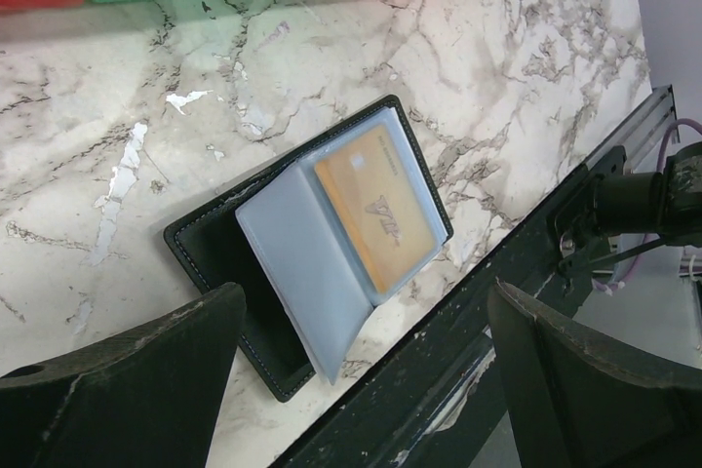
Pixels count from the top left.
Prompt: Does the gripper overshoot the card holder at (204, 238) with its fingertips when it advances 20 mm in its pointing direction?
Response: nope

Prompt: To move the card holder at (204, 238) onto the spot where the gold credit card at (362, 175) is, which way and how far in camera left/right, up/down and forward/back?
Response: 66 mm right, 35 mm up, 51 mm forward

